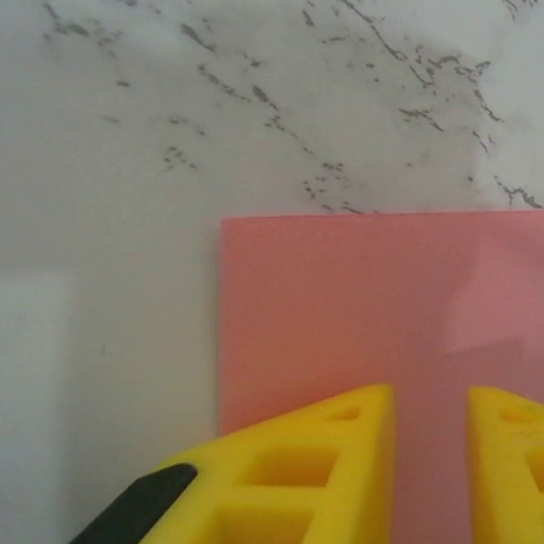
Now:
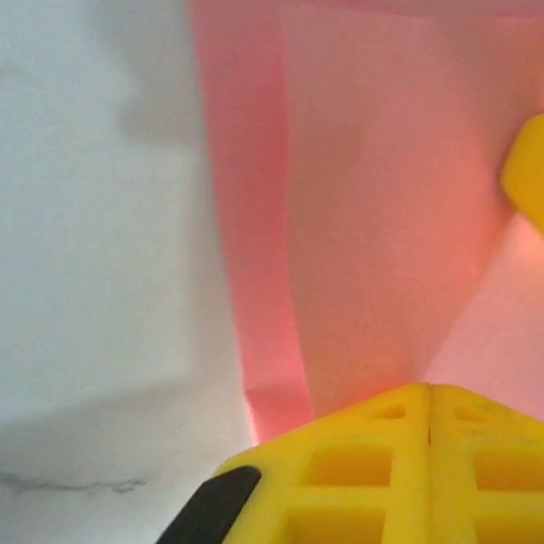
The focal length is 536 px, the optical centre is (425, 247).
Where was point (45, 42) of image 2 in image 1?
out of view
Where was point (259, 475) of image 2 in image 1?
on the gripper
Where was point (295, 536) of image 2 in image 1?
on the gripper
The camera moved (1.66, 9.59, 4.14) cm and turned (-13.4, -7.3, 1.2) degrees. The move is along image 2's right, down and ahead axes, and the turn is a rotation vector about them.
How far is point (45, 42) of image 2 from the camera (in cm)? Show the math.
Match in image 1: out of view, so can't triangulate
Estimated depth ≈ 6.0 cm
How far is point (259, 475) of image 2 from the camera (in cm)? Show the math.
Match in image 1: it moves with the camera, so can't triangulate
Estimated depth ≈ 6.2 cm
